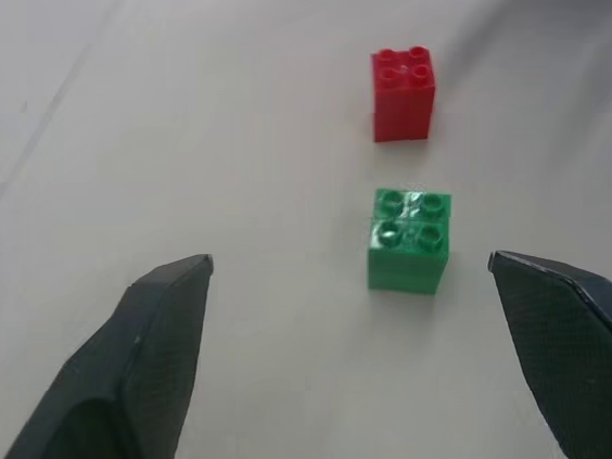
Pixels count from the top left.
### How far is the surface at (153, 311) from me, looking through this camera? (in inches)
around 2.7 in

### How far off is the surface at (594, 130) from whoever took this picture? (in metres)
around 0.238 m

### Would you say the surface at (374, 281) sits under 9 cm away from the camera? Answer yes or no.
no

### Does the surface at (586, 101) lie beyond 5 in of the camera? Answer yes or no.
yes

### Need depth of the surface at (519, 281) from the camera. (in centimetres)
around 8.9 cm

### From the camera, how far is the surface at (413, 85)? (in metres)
around 0.230 m

